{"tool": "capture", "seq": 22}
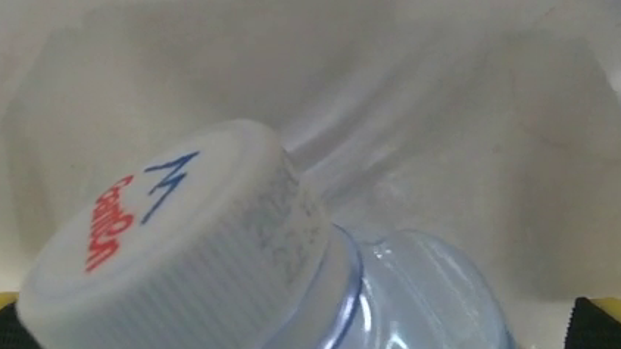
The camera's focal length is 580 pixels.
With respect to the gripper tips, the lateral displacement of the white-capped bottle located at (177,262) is 0.6 inches to the left.
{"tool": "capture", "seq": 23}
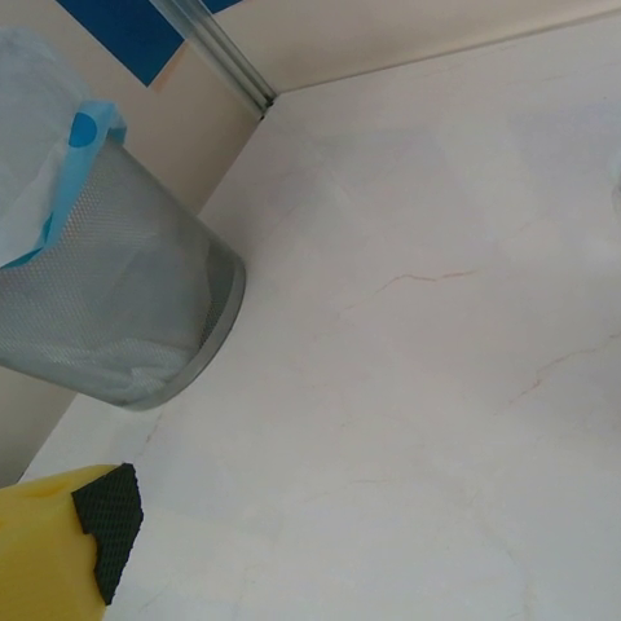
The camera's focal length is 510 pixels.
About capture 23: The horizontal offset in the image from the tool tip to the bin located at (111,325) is 9.3 inches to the left.
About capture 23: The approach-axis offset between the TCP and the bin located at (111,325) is 12.3 inches.
